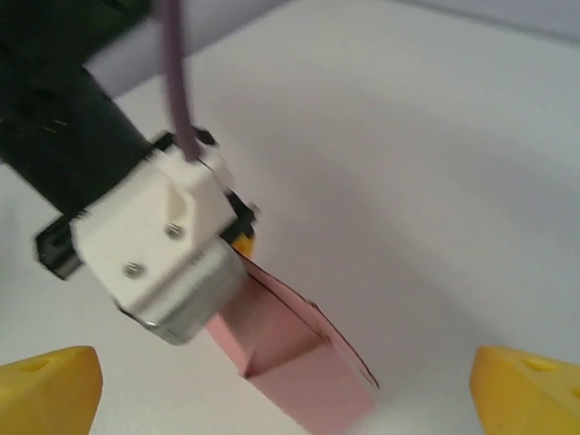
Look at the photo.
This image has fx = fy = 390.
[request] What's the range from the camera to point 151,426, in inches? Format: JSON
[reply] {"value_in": 10.9}
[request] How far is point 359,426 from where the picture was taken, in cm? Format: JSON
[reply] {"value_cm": 25.5}
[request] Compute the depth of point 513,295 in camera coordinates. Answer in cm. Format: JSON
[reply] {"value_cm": 28.5}
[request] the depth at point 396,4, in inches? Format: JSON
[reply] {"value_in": 24.5}
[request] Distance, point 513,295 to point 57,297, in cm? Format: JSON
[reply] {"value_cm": 40.3}
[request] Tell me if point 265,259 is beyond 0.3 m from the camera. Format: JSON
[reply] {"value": true}
